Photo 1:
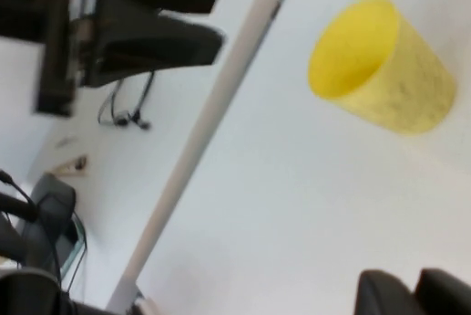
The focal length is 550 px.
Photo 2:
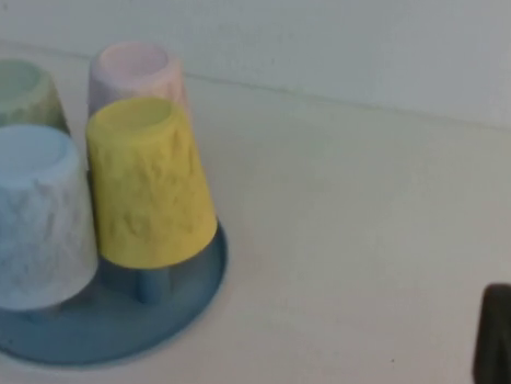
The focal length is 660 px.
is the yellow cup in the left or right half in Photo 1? right
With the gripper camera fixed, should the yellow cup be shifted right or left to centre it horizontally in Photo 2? right
